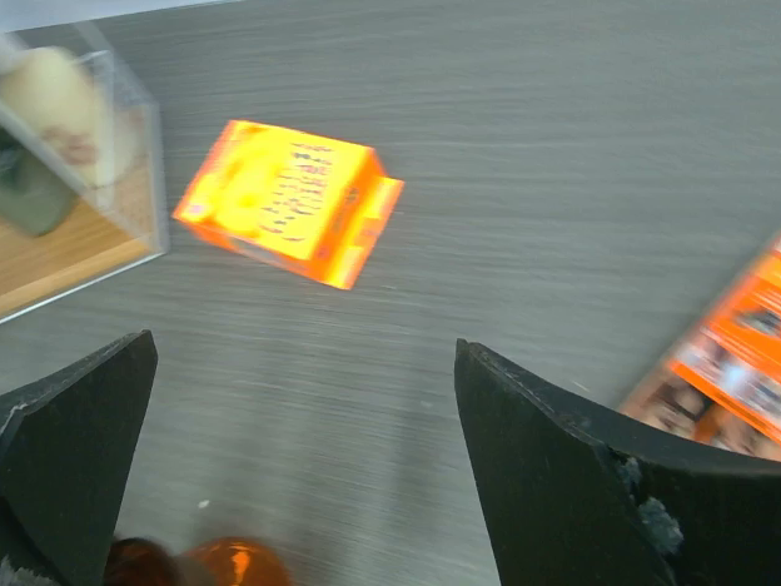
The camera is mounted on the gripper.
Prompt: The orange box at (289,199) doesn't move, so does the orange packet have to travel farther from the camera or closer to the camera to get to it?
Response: farther

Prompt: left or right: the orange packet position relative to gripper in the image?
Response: right

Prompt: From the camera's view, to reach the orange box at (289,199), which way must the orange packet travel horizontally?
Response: left

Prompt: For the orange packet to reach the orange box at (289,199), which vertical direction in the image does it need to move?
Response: up

